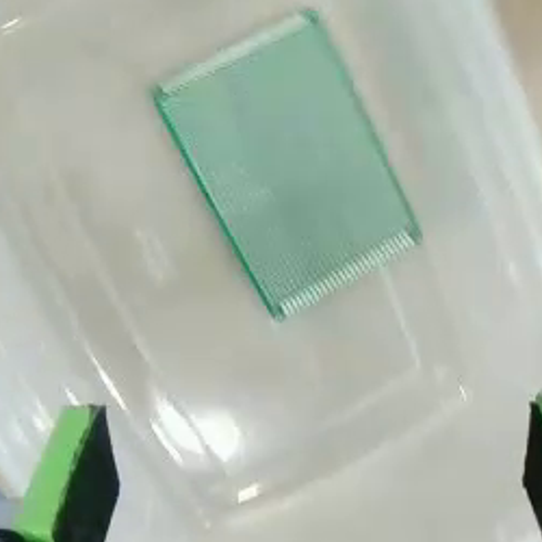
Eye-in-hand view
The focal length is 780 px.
longest side of the thin green square board located at <267, 122> ... 120 mm
grip width for the thin green square board located at <267, 122> ... 81 mm
